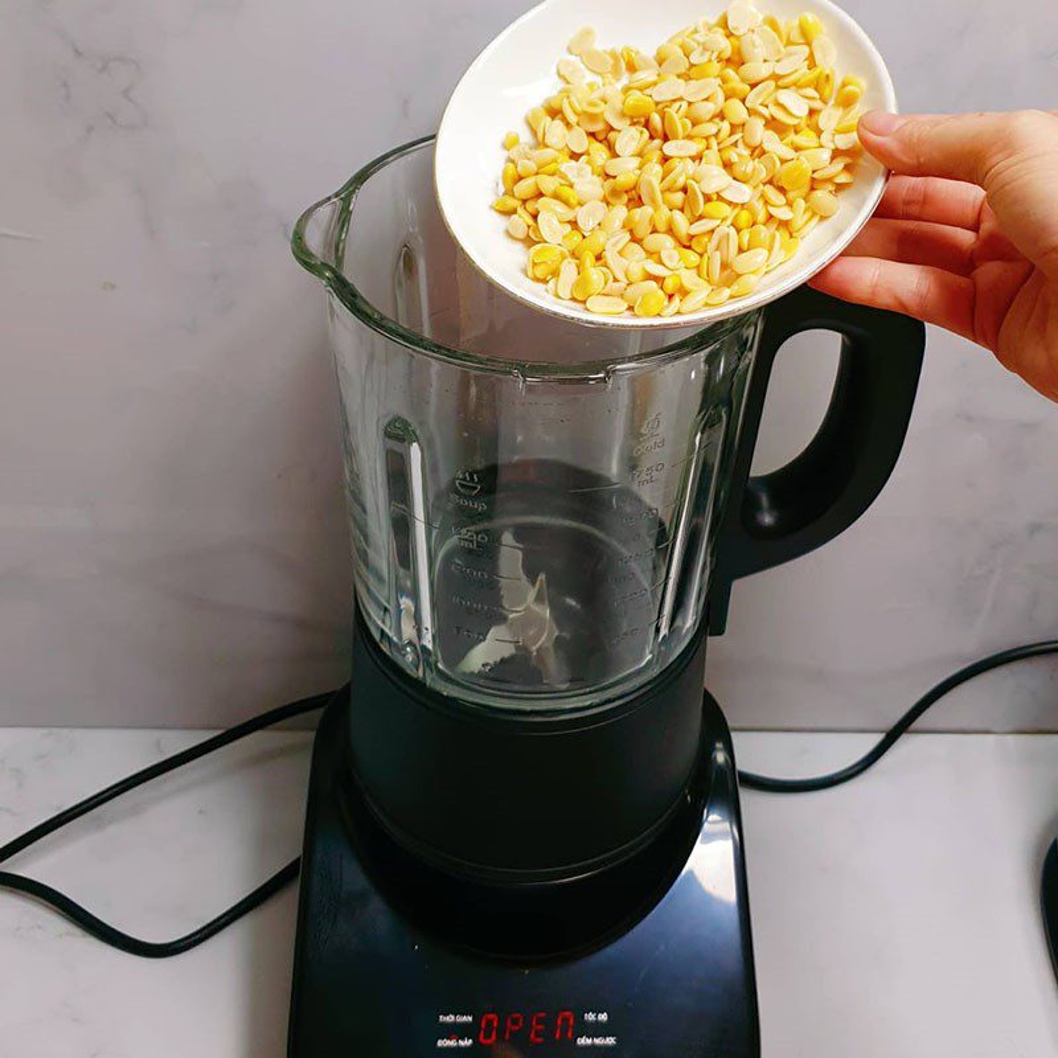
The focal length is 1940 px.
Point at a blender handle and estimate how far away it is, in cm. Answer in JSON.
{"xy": [833, 448], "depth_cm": 69.9}
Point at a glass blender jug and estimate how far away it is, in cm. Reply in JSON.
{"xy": [558, 527], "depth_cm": 73.7}
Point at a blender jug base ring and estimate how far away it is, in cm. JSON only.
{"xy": [521, 770], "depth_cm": 68.5}
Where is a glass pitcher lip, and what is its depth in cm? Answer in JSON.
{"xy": [458, 353], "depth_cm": 61.4}
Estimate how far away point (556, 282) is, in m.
0.620
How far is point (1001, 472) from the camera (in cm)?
80.8
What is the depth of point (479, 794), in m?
0.694
